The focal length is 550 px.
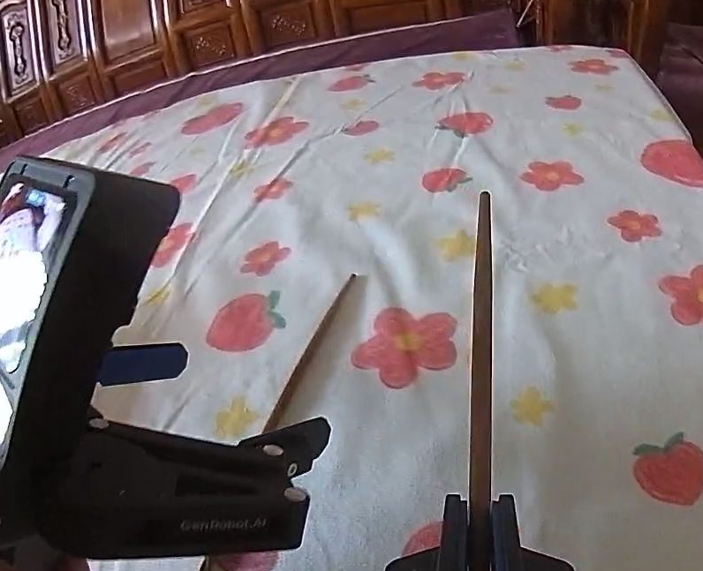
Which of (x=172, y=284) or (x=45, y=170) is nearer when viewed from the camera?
(x=45, y=170)

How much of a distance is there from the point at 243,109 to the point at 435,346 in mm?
462

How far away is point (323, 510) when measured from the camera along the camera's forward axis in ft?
0.74

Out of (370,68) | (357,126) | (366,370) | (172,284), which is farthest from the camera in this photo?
(370,68)

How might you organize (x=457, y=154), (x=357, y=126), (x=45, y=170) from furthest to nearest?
(x=357, y=126) > (x=457, y=154) > (x=45, y=170)

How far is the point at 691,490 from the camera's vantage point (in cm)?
18.2

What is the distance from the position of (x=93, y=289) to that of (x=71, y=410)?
3.1 centimetres

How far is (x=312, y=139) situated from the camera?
50.6cm

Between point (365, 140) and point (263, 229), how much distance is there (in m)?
0.14

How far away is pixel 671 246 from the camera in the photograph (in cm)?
29.4

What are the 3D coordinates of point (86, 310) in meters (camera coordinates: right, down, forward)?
(-0.068, 0.003, 0.127)

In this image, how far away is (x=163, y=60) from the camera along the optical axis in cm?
134.4

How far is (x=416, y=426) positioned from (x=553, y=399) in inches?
2.58

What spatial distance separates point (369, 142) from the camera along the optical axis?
0.47m

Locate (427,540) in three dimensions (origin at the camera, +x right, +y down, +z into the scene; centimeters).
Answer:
(2.8, 10.3, 20.2)

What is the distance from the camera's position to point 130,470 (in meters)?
0.14

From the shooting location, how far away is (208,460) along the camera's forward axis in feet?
0.54

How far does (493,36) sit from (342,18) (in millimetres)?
402

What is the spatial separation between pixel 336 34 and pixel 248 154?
2.824 feet

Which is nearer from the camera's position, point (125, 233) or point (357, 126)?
point (125, 233)

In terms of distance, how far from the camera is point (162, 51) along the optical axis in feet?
4.38

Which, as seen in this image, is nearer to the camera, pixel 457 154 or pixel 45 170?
pixel 45 170

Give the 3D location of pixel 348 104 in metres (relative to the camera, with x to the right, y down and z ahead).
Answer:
(-0.010, -0.191, 0.555)
